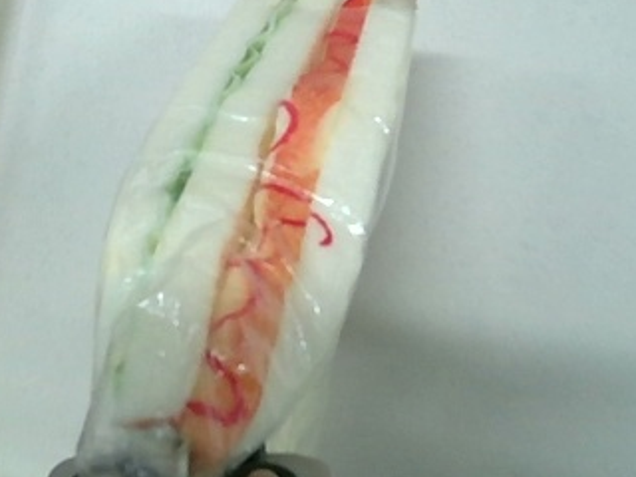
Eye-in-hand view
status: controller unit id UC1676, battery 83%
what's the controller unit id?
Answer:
UC1676
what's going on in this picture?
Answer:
a sandwich in clear plastic wrap with red squiggly markings is at the gripper, over a plain pale surface.
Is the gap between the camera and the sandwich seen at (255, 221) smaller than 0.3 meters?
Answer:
Yep.
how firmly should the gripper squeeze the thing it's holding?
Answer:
gently, it's soft and squashes easily
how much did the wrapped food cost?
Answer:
can't tell from the photo
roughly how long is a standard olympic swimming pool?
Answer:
it's 50 metres long.
